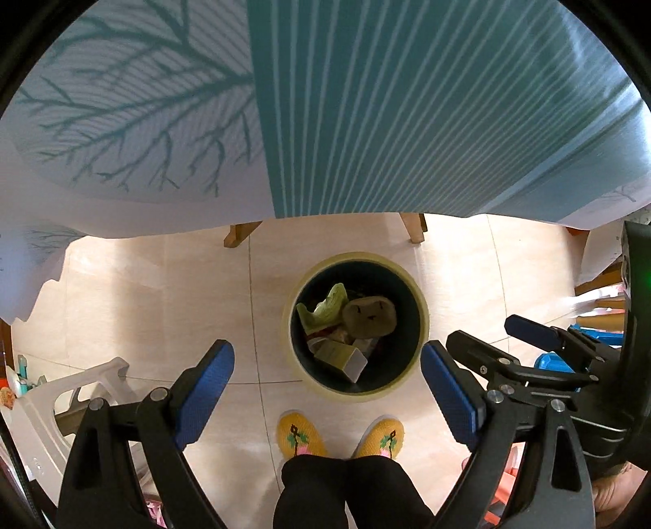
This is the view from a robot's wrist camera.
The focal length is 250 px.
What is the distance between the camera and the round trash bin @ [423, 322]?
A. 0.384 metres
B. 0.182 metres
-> A
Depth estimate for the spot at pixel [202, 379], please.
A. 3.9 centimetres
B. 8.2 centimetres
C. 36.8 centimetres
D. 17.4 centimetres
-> B
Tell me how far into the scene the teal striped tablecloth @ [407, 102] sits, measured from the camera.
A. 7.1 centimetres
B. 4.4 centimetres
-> B
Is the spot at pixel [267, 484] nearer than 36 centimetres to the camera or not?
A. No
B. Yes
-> A
